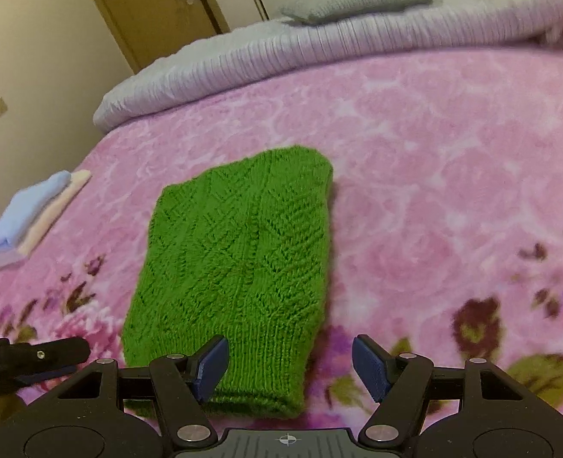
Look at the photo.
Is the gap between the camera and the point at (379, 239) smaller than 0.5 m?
Yes

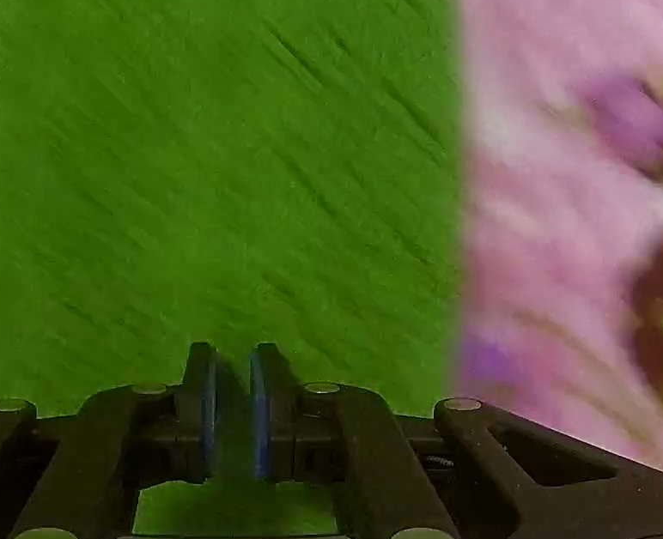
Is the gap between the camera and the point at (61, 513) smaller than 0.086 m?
Yes

